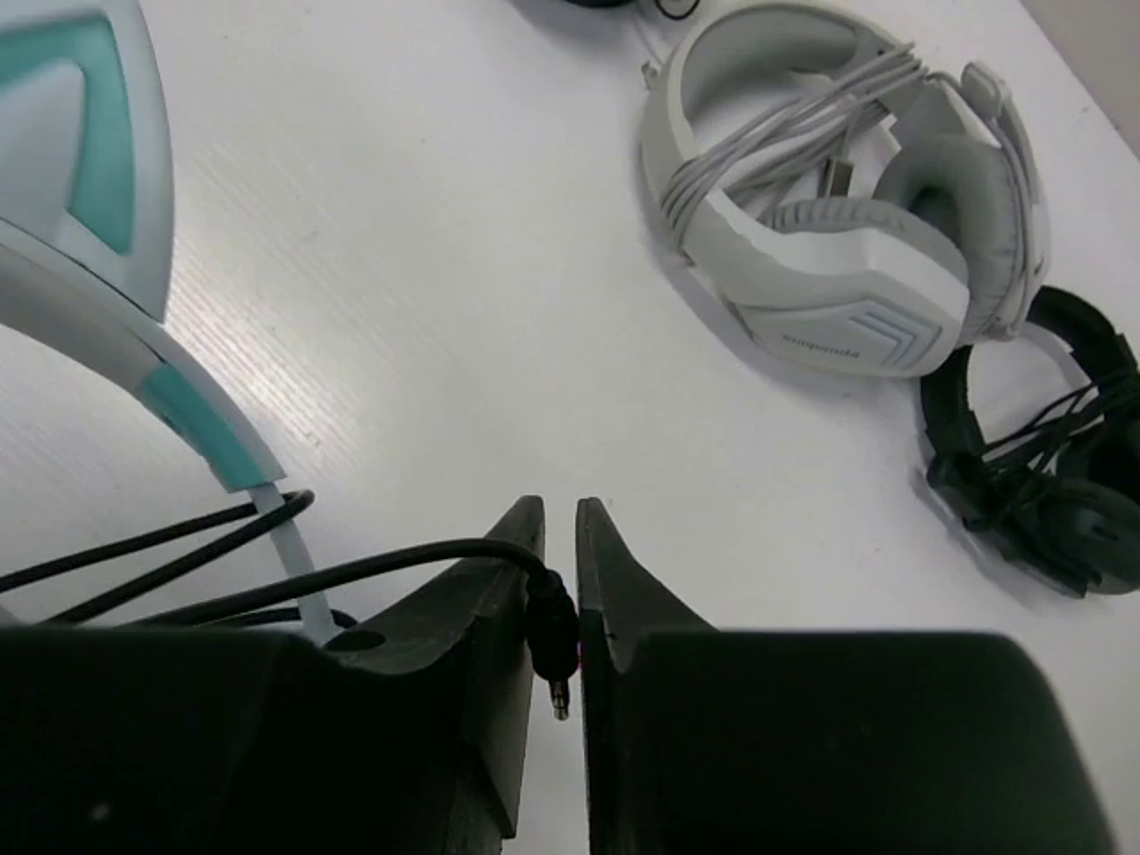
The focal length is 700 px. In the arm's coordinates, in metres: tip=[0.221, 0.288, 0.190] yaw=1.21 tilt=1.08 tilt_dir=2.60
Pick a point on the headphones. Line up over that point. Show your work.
Headphones: at (857, 285)
Where the gripper would land: (448, 530)
Offset right in the picture ~ 0.165 m
Offset up in the picture ~ 0.107 m
Picture right, in the arm's axes = (cos(yaw), sin(yaw)) = (cos(1.21), sin(1.21)) = (0.353, 0.936)
Picture up, in the arm's axes = (-sin(yaw), cos(yaw)) = (-0.936, 0.353)
Move = offset right * picture right + offset up * picture up = 0.165 * (0.353, 0.936) + 0.107 * (-0.936, 0.353) = (-0.042, 0.192) m
New position = tip + move = (0.221, 0.288) + (-0.042, 0.192) = (0.179, 0.480) m
Distance to move = sqrt((-0.042)**2 + 0.192**2) = 0.197 m
Lined up to begin with (within 0.02 m)? 0.197 >= 0.02, so no
